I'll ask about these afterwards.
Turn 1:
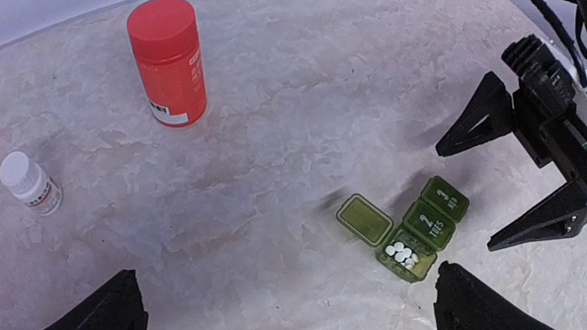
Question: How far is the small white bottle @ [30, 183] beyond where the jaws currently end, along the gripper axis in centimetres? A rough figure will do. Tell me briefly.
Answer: Estimated 10 centimetres.

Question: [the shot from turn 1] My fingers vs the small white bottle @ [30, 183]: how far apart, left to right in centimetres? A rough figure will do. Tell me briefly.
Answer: For the small white bottle @ [30, 183]: 19 centimetres left.

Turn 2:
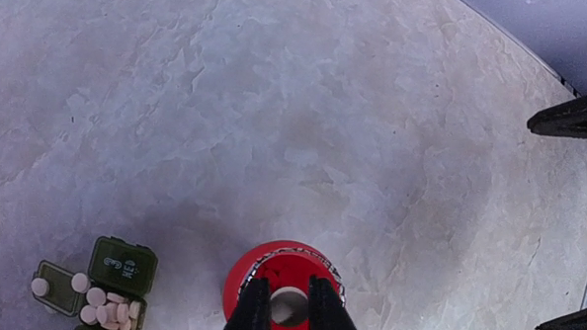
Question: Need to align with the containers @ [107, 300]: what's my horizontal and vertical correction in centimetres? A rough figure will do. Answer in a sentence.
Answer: Move 11 centimetres left and 8 centimetres down to align with the containers @ [107, 300].

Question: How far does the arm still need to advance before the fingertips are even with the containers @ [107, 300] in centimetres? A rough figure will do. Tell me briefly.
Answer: Looks like 4 centimetres.

